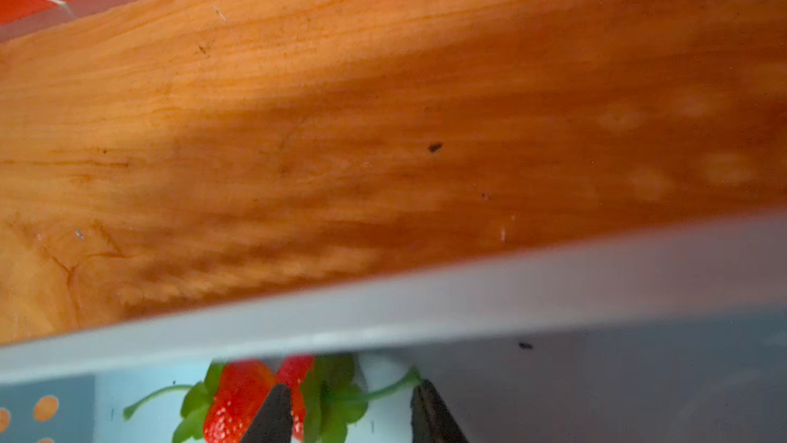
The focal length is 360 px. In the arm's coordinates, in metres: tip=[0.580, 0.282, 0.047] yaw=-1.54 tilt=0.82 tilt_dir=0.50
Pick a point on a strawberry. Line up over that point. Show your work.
Strawberry: pixel (305, 361)
Spot straight below the gripper: (386, 388)
Error right in the picture ≈ -0.024 m
Error up in the picture ≈ 0.007 m
Picture right, in the arm's axes = (cos(yaw), sin(yaw)) = (cos(-1.54), sin(-1.54)) = (0.031, -1.000)
Picture up, in the arm's axes = (-sin(yaw), cos(yaw)) = (1.000, 0.031)
Move = error right × picture right + error up × picture up = -0.024 × (0.031, -1.000) + 0.007 × (1.000, 0.031) = (0.006, 0.024) m
Goal = tip + move = (0.580, 0.282) + (0.006, 0.024) = (0.586, 0.306) m
Length of the move = √(0.006² + 0.024²) = 0.025 m
Lined up before the move (within 0.02 m)? 0.025 ≥ 0.02, so no
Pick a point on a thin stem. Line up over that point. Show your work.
Thin stem: pixel (173, 388)
Spot straight below the gripper: (386, 388)
Error right in the picture ≈ -0.095 m
Error up in the picture ≈ -0.010 m
Picture right, in the arm's axes = (cos(yaw), sin(yaw)) = (cos(-1.54), sin(-1.54)) = (0.031, -1.000)
Picture up, in the arm's axes = (-sin(yaw), cos(yaw)) = (1.000, 0.031)
Move = error right × picture right + error up × picture up = -0.095 × (0.031, -1.000) + (-0.010) × (1.000, 0.031) = (-0.013, 0.095) m
Goal = tip + move = (0.580, 0.282) + (-0.013, 0.095) = (0.567, 0.377) m
Length of the move = √((-0.013)² + 0.095²) = 0.096 m
Lined up before the move (within 0.02 m)? 0.096 ≥ 0.02, so no
